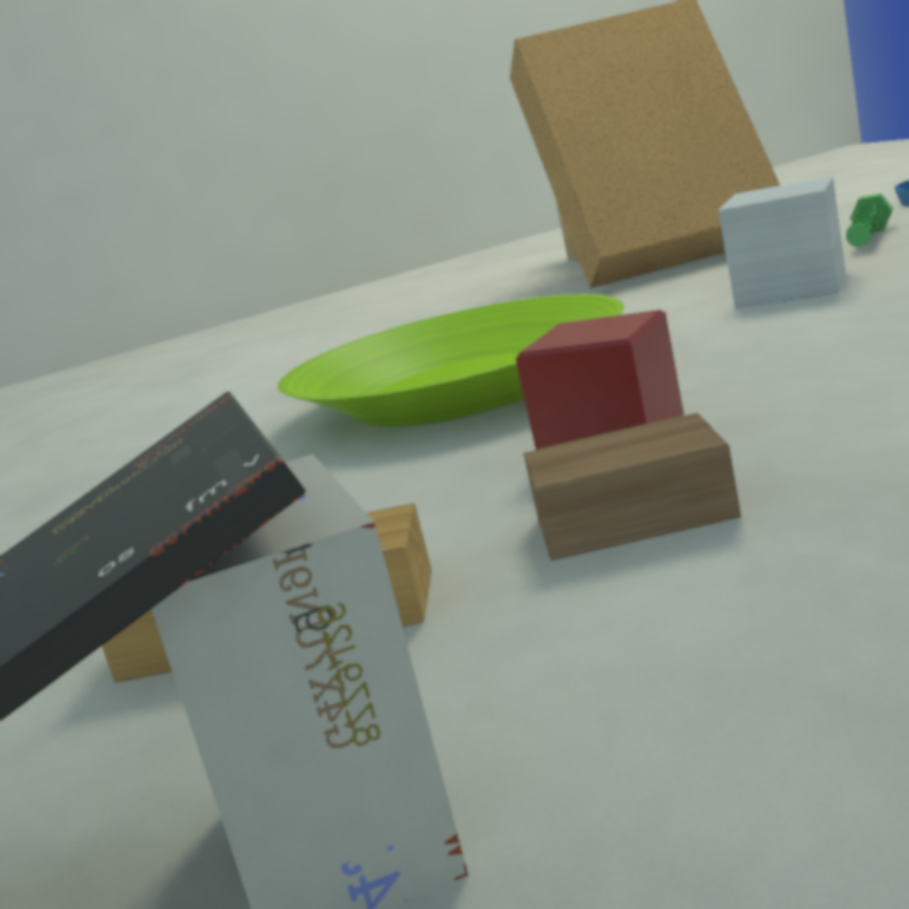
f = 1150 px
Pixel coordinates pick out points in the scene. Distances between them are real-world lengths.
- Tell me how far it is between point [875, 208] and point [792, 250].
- 13.3 cm
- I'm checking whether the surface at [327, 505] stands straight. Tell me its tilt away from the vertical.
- 90°
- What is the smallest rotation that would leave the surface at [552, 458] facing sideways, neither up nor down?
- 90°
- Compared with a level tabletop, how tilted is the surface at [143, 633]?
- 90°
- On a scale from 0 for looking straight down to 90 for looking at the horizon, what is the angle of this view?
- 74°
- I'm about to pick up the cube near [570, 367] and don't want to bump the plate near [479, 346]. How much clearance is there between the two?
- 2.8 cm
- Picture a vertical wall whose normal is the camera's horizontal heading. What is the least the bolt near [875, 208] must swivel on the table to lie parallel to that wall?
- 65°
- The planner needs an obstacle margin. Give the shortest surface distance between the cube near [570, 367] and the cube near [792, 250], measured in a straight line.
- 15.5 cm
